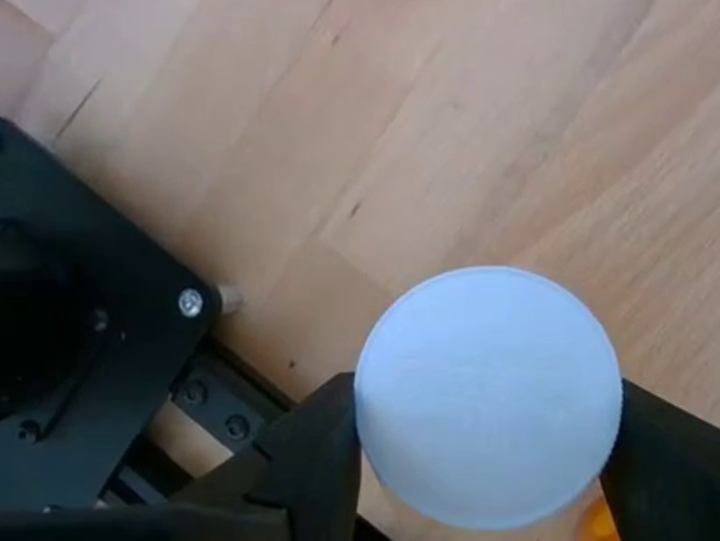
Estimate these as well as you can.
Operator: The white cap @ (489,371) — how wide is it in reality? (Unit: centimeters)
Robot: 4.3 cm
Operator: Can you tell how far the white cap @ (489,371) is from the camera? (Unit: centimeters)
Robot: 9.4 cm
